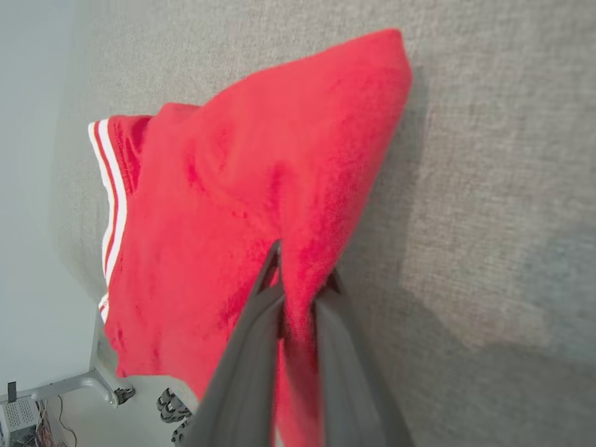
**Question:** how far away is point (511, 180) from the camera in this shot
**Answer:** That's 0.088 m.

**Question:** Along the viewing direction, how far away is point (572, 283)?
**Answer:** Approximately 0.081 m.

**Question:** Is point (131, 25) or point (551, 245) the nearer one?
**Answer:** Point (551, 245) is closer to the camera.

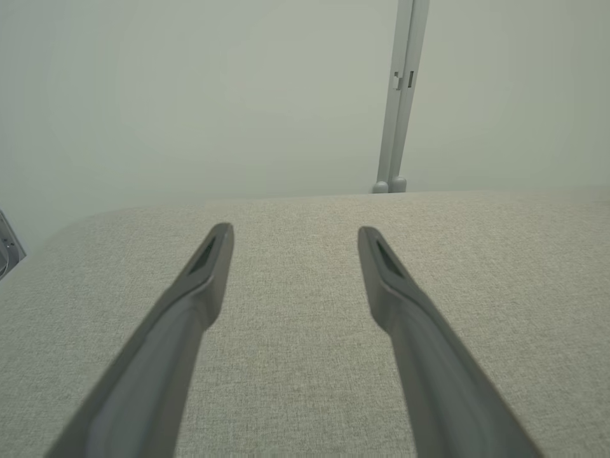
**Question:** how far away is point (81, 80) from the camera in this shot
**Answer:** That's 0.577 m.

**Question:** Along the viewing direction, how far away is point (223, 356)?
**Answer:** Approximately 0.237 m.

**Question:** Is point (328, 413) or point (524, 319) the nearer one?
**Answer:** Point (328, 413) is closer to the camera.

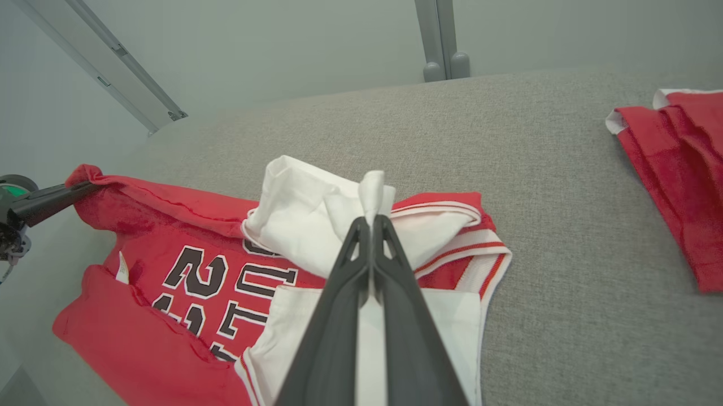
**Question:** how far away is point (492, 124) from the camera in this shot
**Answer:** That's 0.251 m.

**Question:** Along the viewing direction, how far away is point (59, 268)?
**Answer:** Approximately 0.408 m.

**Question:** Is point (102, 74) or point (477, 300) the nearer one?
**Answer:** Point (477, 300) is closer to the camera.

